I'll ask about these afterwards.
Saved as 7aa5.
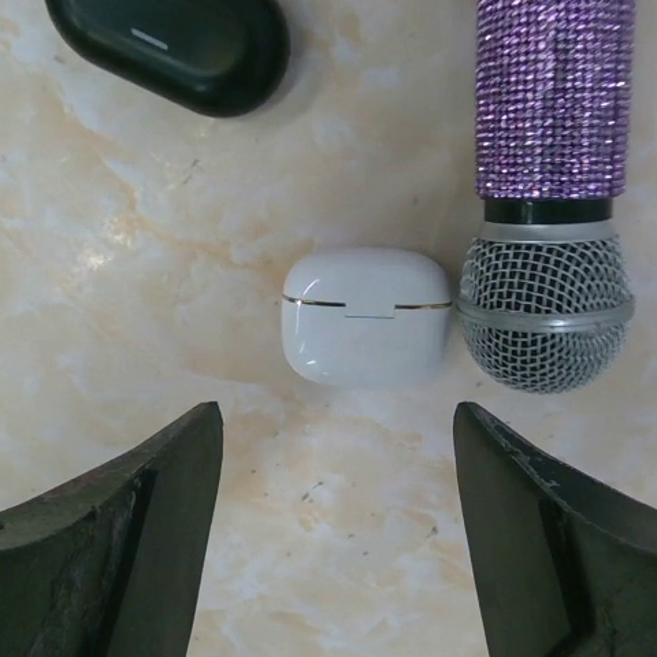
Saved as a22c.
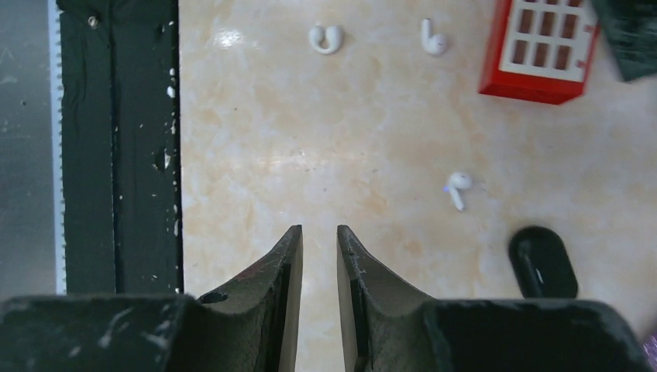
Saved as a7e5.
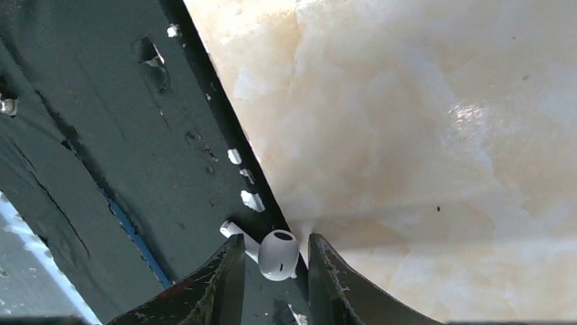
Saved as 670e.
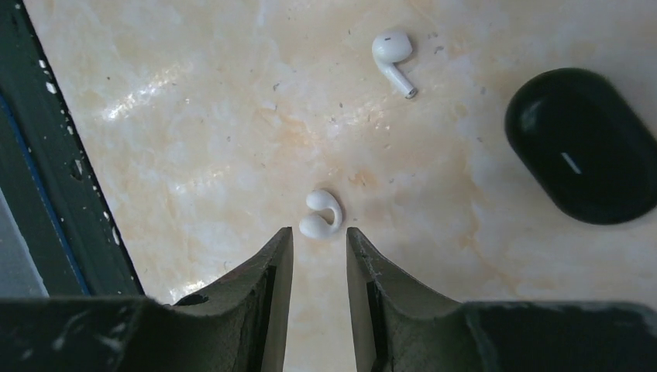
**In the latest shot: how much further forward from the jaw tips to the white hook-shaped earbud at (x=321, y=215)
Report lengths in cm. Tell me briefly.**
Around 3.5 cm to go.

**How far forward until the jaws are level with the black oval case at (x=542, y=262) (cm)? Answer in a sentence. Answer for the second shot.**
That'd be 3.6 cm.

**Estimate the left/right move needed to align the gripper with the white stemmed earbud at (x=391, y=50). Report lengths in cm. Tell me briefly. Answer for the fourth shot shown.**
Something like 3.3 cm to the right.

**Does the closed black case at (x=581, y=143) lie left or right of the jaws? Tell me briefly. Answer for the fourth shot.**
From what I can see, right.

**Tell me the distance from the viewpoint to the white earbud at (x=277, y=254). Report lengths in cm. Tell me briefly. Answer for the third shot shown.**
Approximately 14.9 cm.

